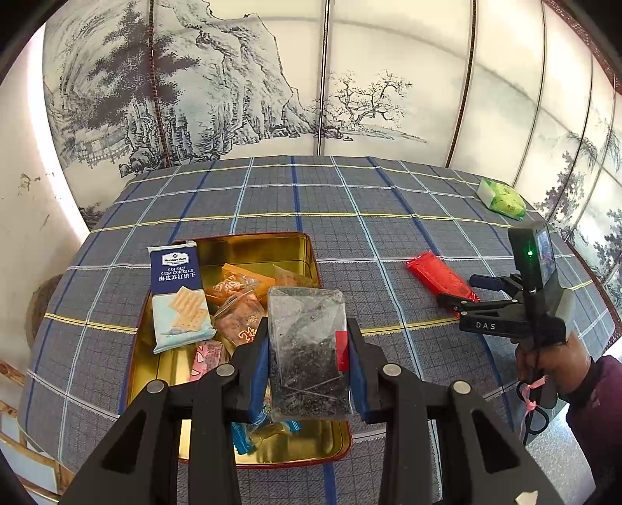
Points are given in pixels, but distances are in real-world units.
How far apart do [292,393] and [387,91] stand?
2.612ft

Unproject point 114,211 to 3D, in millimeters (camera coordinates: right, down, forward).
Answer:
(-447, -121, 403)

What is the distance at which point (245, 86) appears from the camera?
0.522 m

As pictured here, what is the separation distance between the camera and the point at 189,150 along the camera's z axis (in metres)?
0.618

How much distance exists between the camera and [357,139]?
2.254ft

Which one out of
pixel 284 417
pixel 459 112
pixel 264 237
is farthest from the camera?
pixel 459 112

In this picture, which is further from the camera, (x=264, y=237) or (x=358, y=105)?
(x=358, y=105)

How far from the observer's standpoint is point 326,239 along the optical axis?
13.74 inches

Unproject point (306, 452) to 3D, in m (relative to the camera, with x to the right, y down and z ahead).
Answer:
(-0.003, 0.160, 0.158)

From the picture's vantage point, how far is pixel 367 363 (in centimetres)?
8.4

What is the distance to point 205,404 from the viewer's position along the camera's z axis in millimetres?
59

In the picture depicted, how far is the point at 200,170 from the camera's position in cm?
52.4

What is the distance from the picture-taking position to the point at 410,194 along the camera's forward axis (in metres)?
0.475

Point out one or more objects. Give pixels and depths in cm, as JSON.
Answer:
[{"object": "open tin", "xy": [303, 243], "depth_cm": 28.0}]

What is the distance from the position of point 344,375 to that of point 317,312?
0.110 feet

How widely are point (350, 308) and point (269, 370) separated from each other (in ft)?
0.582

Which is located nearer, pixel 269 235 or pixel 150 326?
pixel 150 326

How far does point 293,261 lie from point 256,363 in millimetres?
224
